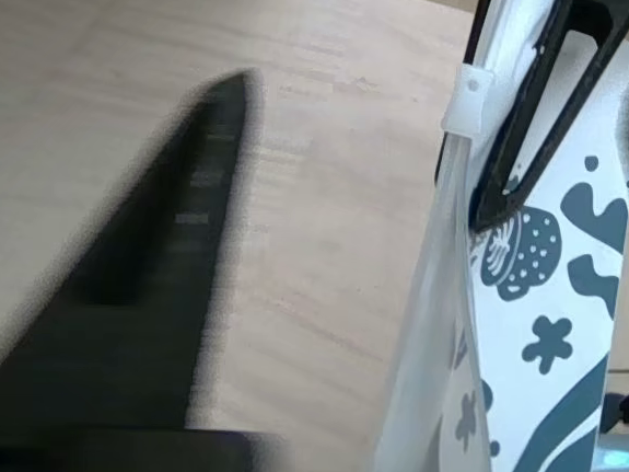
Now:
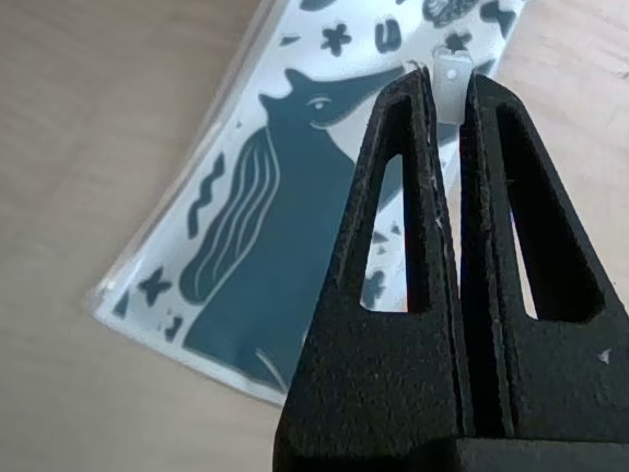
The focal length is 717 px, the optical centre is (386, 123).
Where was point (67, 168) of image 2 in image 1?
out of view
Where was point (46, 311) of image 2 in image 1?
out of view
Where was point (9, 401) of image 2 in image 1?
out of view
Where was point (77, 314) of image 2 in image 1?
out of view
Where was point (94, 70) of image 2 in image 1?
out of view
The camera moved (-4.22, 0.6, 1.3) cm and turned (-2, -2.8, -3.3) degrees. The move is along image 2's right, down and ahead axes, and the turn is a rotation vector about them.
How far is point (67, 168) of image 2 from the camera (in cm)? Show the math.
Match in image 1: out of view, so can't triangulate
Estimated depth ≈ 27.7 cm
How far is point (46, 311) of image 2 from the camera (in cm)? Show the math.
Match in image 1: out of view, so can't triangulate
Estimated depth ≈ 24.1 cm
